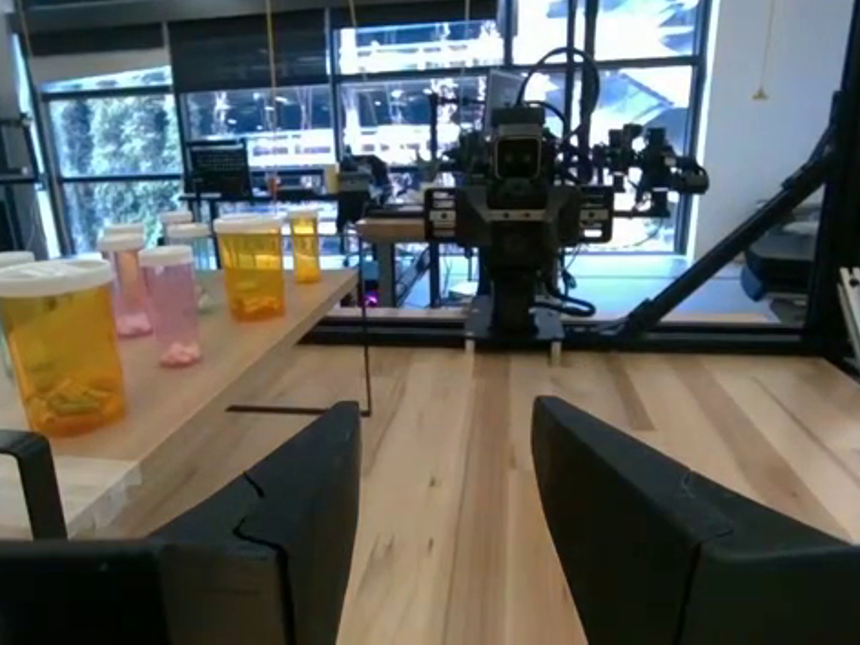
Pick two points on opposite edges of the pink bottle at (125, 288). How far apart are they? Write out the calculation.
Actual size ≈ 6.3 cm
Edges: (120, 236), (130, 336)
Apparent size = √((130 - 120)² + (336 - 236)²) = 100 px
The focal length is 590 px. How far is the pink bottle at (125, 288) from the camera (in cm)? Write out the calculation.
Depth = focal length × actual size / apparent size = 590 × 6.3 / 100 = 37.2 cm
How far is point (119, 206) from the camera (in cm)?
490.8
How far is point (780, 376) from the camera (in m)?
0.65
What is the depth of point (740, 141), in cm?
425.4
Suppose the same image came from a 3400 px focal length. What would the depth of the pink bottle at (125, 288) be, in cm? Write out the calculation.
Depth = focal length × actual size / apparent size = 3400 × 6.3 / 100 = 214.2 cm
